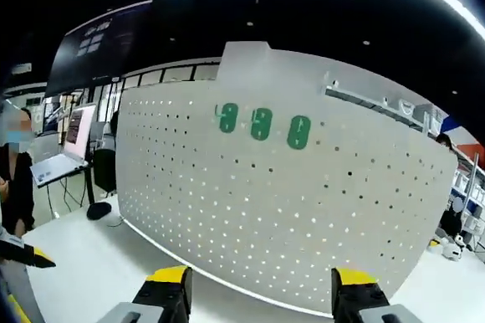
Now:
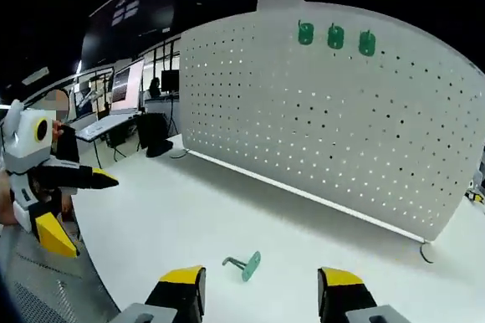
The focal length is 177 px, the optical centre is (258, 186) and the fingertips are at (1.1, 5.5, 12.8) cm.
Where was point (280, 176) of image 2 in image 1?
[213, 266]
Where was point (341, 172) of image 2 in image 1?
[277, 265]
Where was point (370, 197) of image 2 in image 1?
[310, 287]
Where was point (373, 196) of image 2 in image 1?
[312, 286]
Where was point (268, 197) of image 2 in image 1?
[200, 290]
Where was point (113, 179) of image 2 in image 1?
[50, 261]
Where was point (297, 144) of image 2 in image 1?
[229, 234]
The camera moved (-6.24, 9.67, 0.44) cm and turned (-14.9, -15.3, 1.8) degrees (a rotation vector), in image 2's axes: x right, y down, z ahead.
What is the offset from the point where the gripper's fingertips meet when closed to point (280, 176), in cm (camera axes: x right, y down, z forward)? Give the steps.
Same point in image 1: (213, 266)
Lens distortion: too large to triangulate
Depth by eye ≈ 37.1 cm
Right of the camera = (x − centre x) × depth / focal length = (280 − 258) × 37.1 / 177 = 4.6 cm
Down from the camera = (y − centre y) × depth / focal length = (176 − 186) × 37.1 / 177 = -2.1 cm
Offset = (right, down, depth) − fingertips = (4.6, -2.1, 37.1) − (1.1, 5.5, 12.8) = (3.5, -7.6, 24.3) cm
Between the fingers? no
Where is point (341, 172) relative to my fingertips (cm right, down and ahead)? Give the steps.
Same point in image 1: (277, 265)
Lens distortion: too large to triangulate
Depth by eye ≈ 29.4 cm
Right of the camera ≈ 14.9 cm
Down from the camera ≈ -2.5 cm
Offset = (right, down, depth) − fingertips = (14.9, -2.5, 29.4) − (1.1, 5.5, 12.8) = (13.8, -8.0, 16.6) cm
Between the fingers? no
